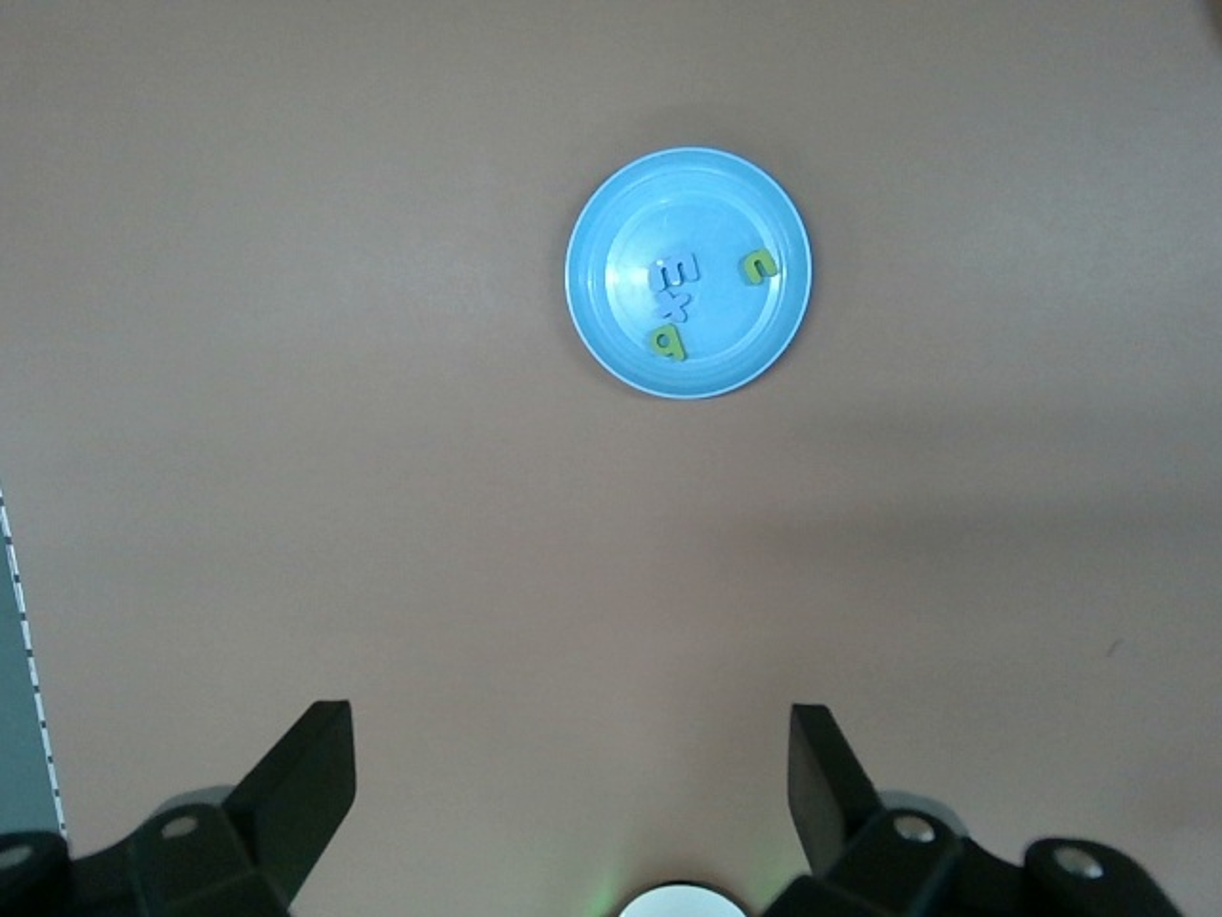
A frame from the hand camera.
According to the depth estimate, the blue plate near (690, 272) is 24 in from the camera.
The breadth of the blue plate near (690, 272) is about 8 in.
